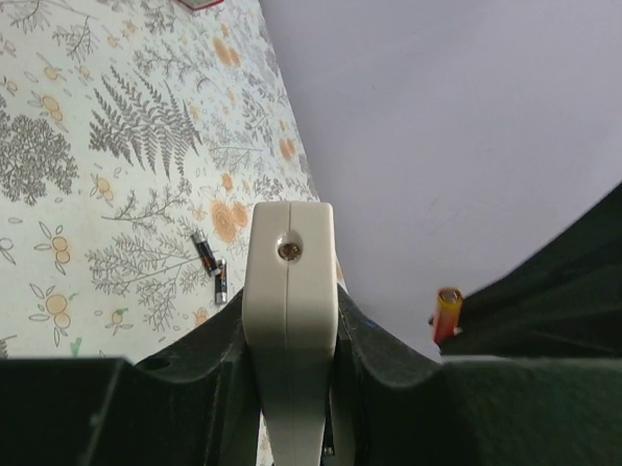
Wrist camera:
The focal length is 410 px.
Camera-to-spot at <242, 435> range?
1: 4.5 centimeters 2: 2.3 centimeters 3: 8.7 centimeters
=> 3: 8.7 centimeters
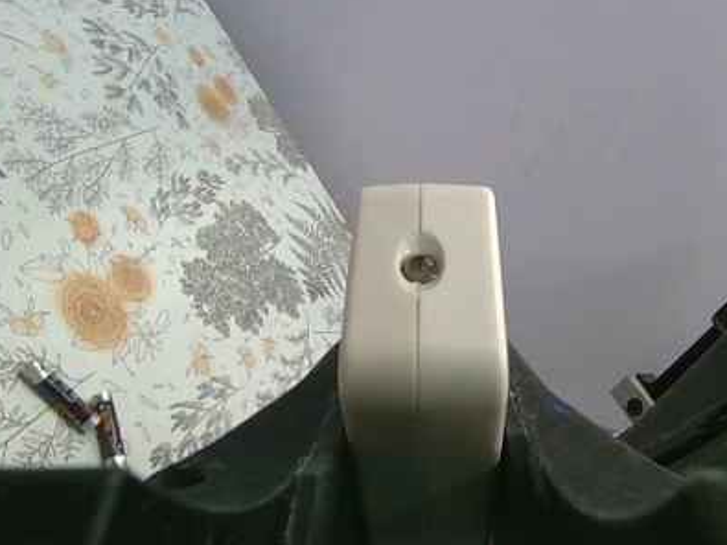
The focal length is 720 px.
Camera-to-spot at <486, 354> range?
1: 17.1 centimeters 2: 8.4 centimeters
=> 2: 8.4 centimeters
